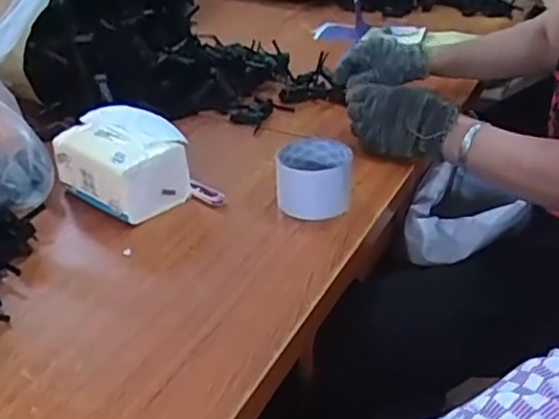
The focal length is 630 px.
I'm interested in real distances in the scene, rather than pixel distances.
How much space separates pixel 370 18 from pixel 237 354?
1.084 meters

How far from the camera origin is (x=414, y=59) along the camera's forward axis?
0.935 m

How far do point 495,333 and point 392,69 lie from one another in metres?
0.413

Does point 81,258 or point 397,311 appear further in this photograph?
point 397,311

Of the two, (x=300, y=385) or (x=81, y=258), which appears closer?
(x=81, y=258)

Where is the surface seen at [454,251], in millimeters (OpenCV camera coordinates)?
(224, 54, 801)

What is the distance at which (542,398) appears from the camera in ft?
1.095

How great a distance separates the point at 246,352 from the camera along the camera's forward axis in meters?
0.532

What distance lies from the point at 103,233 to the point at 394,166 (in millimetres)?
355

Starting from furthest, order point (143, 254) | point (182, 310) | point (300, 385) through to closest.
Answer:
point (300, 385)
point (143, 254)
point (182, 310)

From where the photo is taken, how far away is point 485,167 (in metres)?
0.720

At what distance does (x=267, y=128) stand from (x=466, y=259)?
326 millimetres

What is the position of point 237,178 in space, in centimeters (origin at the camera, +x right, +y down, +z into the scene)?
(-5.0, -3.7, 77.2)

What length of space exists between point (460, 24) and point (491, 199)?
0.491 metres

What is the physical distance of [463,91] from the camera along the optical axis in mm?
1003

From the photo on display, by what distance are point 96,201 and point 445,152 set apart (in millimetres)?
417

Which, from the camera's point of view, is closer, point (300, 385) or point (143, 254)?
point (143, 254)

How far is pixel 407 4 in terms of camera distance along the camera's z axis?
145.4 centimetres

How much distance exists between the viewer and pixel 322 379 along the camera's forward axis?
81.3cm

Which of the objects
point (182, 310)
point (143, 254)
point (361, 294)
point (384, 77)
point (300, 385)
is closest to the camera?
point (182, 310)

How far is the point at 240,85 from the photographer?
97.4 centimetres

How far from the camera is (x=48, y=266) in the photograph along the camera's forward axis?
65.2 centimetres

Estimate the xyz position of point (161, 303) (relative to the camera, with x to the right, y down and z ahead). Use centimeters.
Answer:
(-10.9, 8.7, 60.1)
